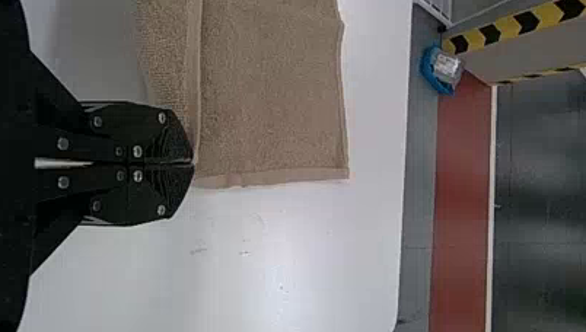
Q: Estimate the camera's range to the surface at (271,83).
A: Around 0.349 meters
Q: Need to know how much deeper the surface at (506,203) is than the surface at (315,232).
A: Around 2.371 meters
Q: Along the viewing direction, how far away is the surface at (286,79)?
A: Around 0.361 meters
